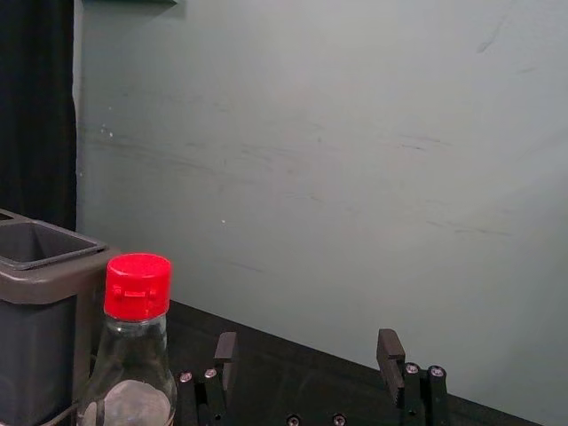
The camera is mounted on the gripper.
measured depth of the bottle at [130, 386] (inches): 6
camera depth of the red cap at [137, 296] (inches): 6
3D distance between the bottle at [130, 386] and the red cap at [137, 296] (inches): 2
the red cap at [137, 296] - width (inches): 1
